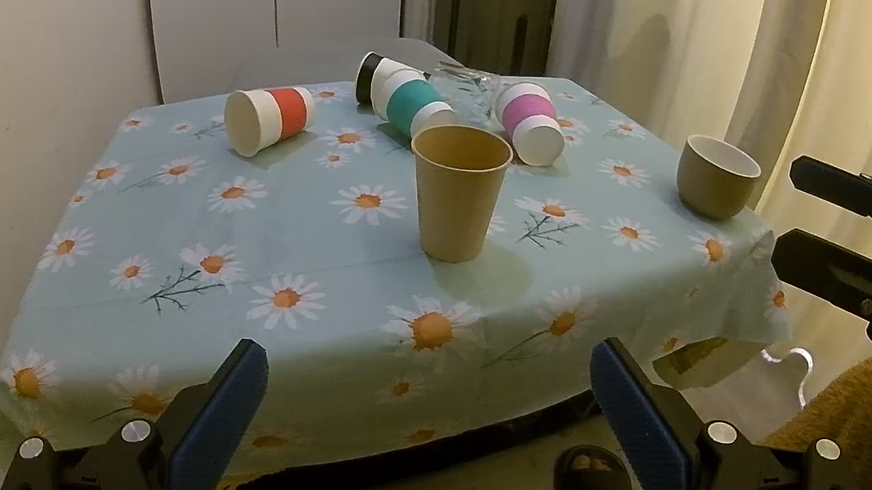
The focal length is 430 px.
What length does the brown paper cup at pixel (462, 218) have (centimeters)? Tell me briefly.
10.3 centimeters end to end.
Looking at the brown paper cup at pixel (462, 218), how wide is it (centimeters)? Tell me briefly.
I'd say 5.7 centimeters.
Give me the depth of the brown paper cup at pixel (462, 218). (Unit: centimeters) Tell me briefly.
Its depth is about 29.7 centimeters.
